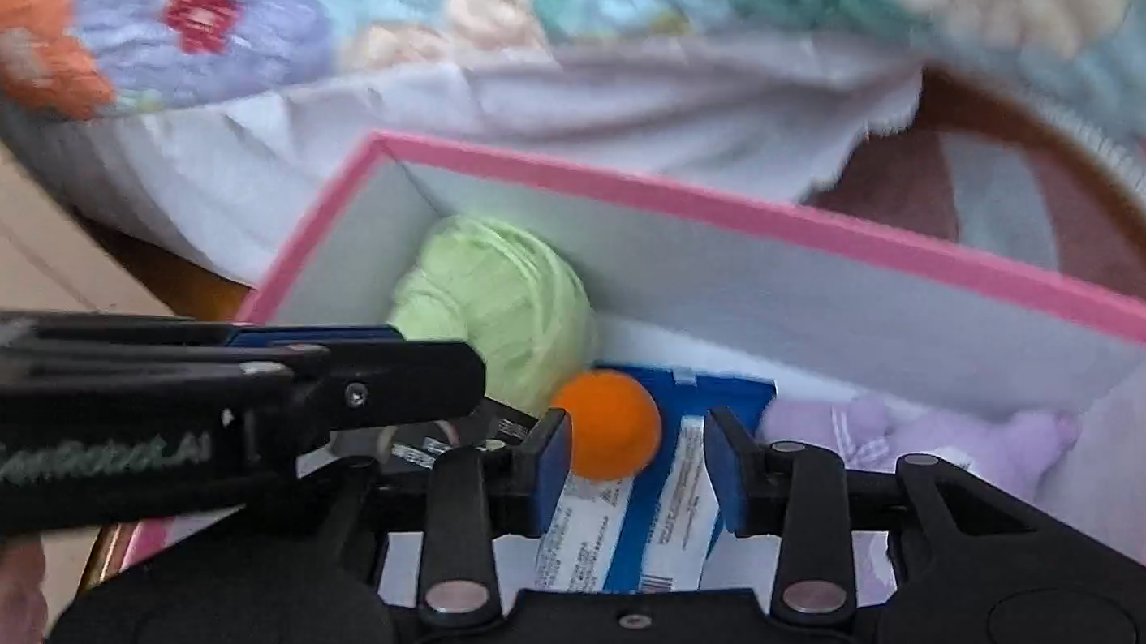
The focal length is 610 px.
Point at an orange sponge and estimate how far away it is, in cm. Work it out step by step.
Pixel: (612, 410)
Edges: (593, 370), (626, 477)
Apparent size = √((626 - 593)² + (477 - 370)²) = 112 px
True size ≈ 3.9 cm
Distance from the camera = focal length · true size / apparent size = 610 · 3.9 / 112 = 21.2 cm
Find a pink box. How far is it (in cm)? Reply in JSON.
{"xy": [825, 304], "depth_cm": 18.2}
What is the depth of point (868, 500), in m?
0.087
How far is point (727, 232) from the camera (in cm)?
17.4
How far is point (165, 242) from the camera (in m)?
0.344
